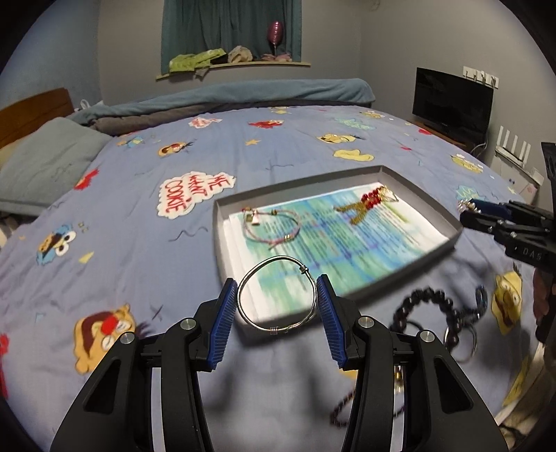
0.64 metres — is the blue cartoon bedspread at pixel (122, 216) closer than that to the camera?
Yes.

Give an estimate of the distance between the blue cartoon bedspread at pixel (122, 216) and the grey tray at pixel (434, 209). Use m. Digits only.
0.514

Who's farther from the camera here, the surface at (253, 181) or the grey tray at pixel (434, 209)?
surface at (253, 181)

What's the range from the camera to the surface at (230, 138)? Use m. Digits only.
0.598

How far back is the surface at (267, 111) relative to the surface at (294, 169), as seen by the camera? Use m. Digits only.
0.509

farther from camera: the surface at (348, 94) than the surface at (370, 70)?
No.

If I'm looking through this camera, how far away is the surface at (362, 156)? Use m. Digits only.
0.461

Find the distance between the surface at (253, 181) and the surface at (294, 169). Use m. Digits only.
0.089

